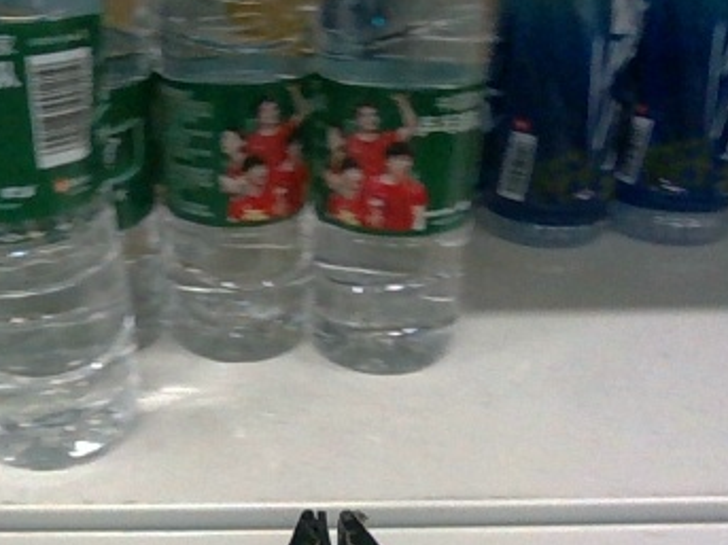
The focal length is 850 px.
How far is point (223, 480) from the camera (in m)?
0.293
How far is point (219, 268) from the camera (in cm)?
34.0
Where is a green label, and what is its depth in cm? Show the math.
Location: (3, 90)
Endpoints: (0, 25), (11, 221)
Apparent size = √((11 - 0)² + (221 - 25)²) = 196 px
Real size ≈ 5.3 cm
Distance from the camera = focal length × real size / apparent size = 850 × 5.3 / 196 = 23.0 cm
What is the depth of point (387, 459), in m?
0.303
